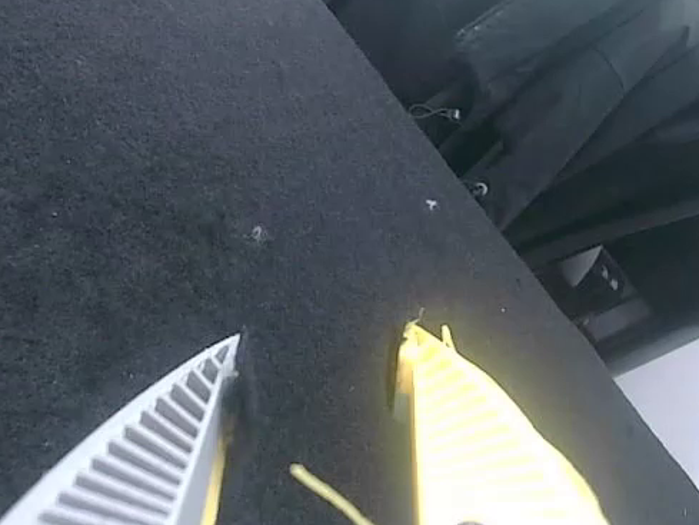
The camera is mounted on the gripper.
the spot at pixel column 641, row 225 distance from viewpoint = 62.0 centimetres.
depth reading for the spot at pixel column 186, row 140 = 26.7 centimetres.
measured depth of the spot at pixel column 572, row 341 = 40.9 centimetres.
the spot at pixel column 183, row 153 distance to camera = 26.2 centimetres.
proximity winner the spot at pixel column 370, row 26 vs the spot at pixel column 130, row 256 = The spot at pixel column 130, row 256.
